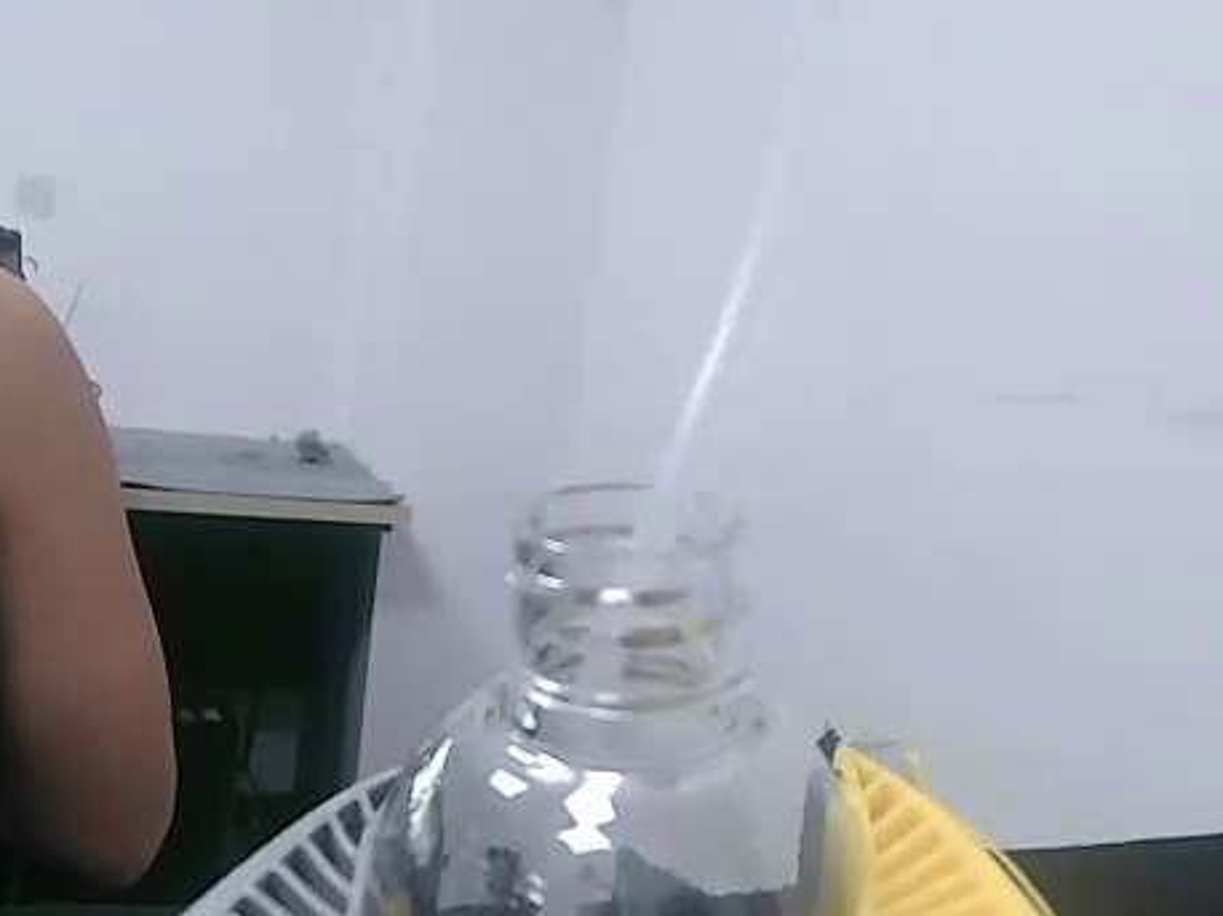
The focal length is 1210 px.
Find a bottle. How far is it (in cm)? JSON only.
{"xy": [618, 858], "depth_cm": 10.1}
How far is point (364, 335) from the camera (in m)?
1.682
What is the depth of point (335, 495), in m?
1.495
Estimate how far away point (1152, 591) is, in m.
0.846
